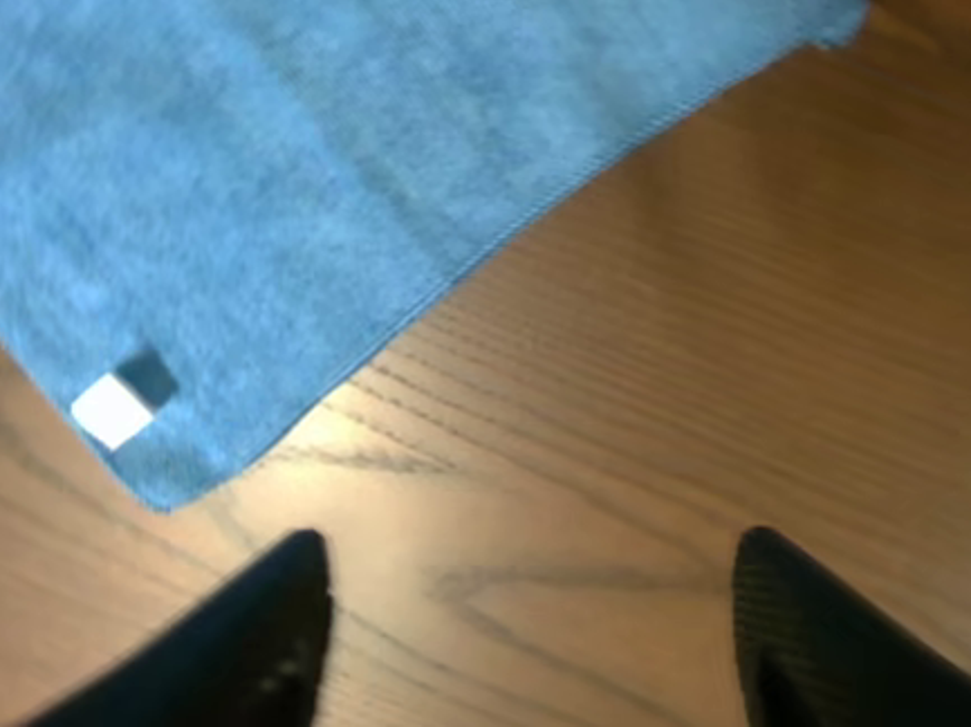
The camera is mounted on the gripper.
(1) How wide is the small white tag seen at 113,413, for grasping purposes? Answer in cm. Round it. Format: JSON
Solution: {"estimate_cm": 2}
